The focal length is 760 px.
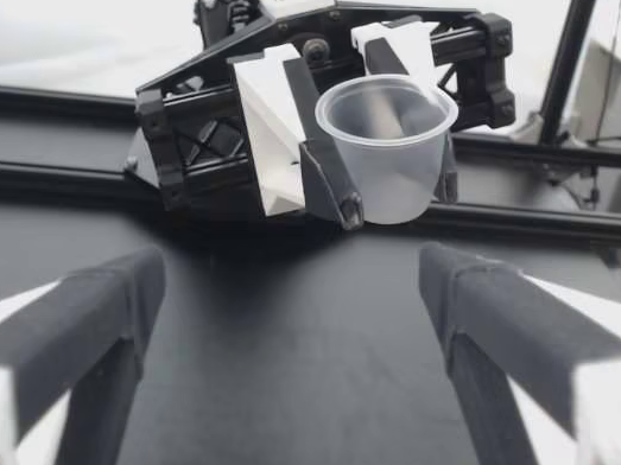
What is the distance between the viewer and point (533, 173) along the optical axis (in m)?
0.753

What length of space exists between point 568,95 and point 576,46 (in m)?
0.050

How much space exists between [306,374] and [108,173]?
28.0 cm

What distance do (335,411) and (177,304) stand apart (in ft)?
0.447

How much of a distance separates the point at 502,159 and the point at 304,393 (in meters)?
0.424

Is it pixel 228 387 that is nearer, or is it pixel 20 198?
pixel 228 387

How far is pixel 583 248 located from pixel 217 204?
11.95 inches

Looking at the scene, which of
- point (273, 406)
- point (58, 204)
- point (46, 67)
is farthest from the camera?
point (46, 67)

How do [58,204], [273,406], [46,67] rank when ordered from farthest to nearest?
[46,67]
[58,204]
[273,406]

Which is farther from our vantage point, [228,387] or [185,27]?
[185,27]

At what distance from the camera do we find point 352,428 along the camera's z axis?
42.1 centimetres

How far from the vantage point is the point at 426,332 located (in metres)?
0.502

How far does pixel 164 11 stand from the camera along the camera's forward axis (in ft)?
3.005

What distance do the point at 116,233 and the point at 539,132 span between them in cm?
44.8

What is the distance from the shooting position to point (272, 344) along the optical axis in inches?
18.81

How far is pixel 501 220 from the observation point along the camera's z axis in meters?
0.634

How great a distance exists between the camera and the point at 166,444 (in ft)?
1.302

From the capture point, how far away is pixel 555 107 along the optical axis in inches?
30.23

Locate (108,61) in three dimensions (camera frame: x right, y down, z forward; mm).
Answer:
(-250, -213, 935)

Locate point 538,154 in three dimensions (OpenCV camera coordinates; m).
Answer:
(0.235, -0.080, 0.781)

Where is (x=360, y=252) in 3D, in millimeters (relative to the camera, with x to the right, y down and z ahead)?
(38, 15, 586)

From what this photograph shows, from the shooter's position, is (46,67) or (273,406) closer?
(273,406)

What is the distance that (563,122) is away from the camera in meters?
0.780
